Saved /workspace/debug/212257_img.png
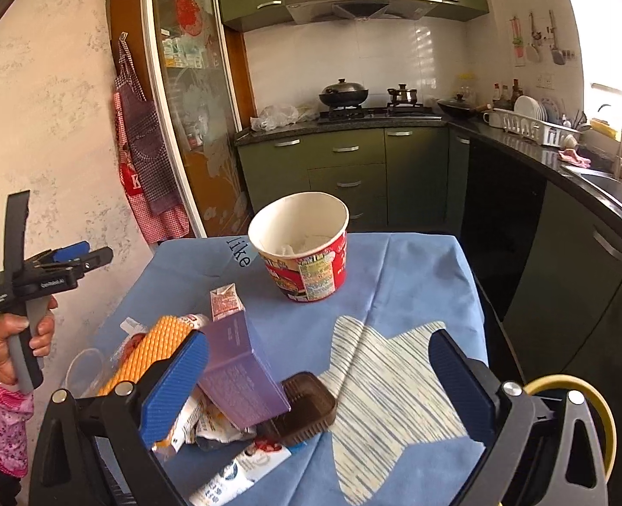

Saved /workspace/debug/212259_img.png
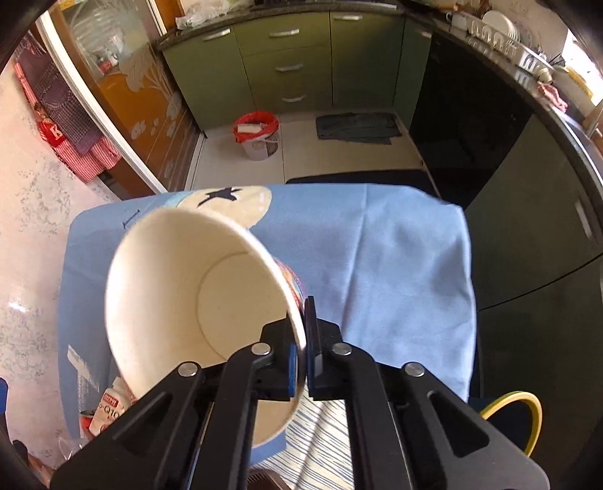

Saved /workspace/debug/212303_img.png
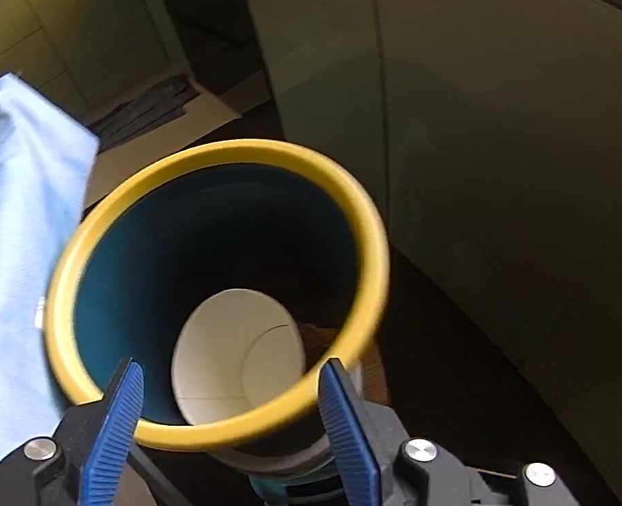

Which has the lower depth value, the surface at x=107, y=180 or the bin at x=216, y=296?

the bin at x=216, y=296

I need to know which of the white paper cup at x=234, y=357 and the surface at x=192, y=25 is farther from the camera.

the surface at x=192, y=25

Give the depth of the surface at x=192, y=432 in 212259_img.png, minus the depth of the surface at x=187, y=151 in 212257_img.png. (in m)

-0.988 m

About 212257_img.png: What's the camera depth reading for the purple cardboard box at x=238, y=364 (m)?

around 0.179 m

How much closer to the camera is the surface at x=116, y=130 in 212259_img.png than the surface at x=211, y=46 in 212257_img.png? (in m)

0.555 m

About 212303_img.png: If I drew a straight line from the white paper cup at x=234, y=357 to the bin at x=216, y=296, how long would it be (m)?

around 0.057 m

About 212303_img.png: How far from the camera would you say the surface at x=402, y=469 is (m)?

around 0.074 m

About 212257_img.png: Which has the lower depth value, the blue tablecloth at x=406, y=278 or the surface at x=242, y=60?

the blue tablecloth at x=406, y=278

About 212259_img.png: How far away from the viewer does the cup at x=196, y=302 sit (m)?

around 0.149 m

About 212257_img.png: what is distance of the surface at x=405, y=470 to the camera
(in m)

around 0.169 m

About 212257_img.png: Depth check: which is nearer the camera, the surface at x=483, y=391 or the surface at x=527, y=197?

the surface at x=483, y=391

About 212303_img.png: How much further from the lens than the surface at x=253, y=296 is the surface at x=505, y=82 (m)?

around 0.073 m

